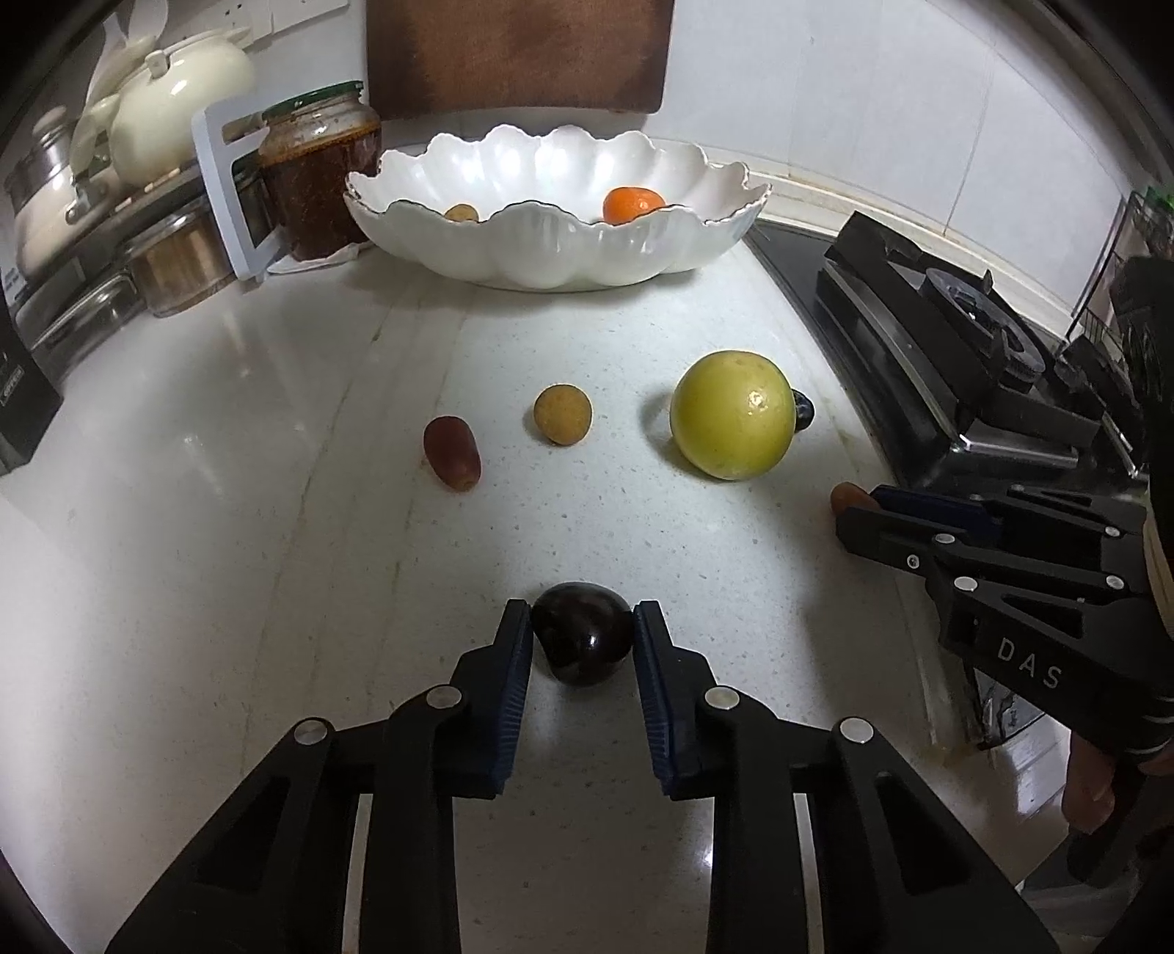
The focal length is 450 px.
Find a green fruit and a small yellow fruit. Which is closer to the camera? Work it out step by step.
Green fruit: at (731, 419), depth ≈ 14.3 cm
Small yellow fruit: at (560, 409), depth ≈ 16.4 cm
Compare the depths: 14.3 < 16.4
Closer to the camera: green fruit
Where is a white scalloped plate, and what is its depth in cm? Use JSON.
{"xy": [536, 190], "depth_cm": 33.1}
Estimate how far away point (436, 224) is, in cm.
17.0
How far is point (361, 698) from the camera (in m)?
0.117
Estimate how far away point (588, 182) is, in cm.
33.6
